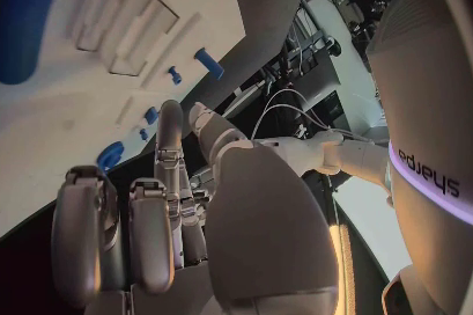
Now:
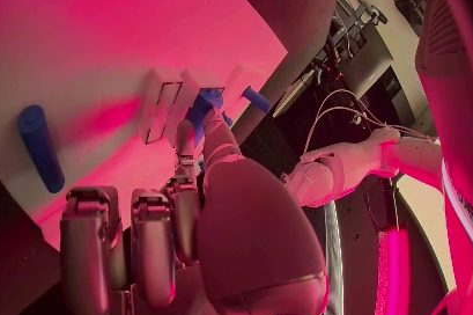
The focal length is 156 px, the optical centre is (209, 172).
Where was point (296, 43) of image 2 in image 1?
[255, 32]
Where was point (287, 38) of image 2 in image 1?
[248, 18]
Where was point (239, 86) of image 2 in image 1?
[195, 40]
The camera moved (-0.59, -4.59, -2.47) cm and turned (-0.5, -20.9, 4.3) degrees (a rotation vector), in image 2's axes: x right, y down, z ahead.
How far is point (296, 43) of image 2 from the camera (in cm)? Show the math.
Same point in image 1: (255, 32)
Lens distortion: too large to triangulate
Depth by eye ≈ 25.1 cm
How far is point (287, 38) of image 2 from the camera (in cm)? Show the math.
Same point in image 1: (248, 18)
Lens distortion: too large to triangulate
Depth by eye ≈ 20.6 cm
